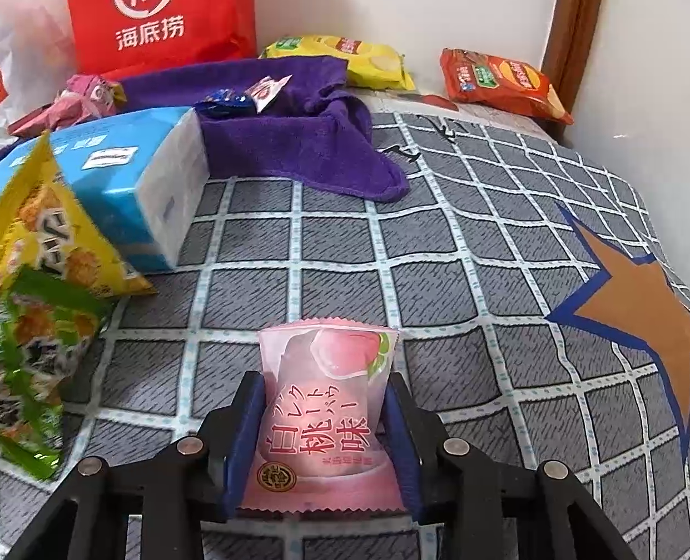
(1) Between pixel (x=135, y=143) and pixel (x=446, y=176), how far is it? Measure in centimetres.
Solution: Around 19.1 centimetres.
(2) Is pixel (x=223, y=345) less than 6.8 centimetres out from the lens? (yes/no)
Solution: No
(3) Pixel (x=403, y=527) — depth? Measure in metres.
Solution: Estimated at 0.087 metres.
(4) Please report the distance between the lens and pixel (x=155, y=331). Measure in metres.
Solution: Estimated at 0.132 metres.
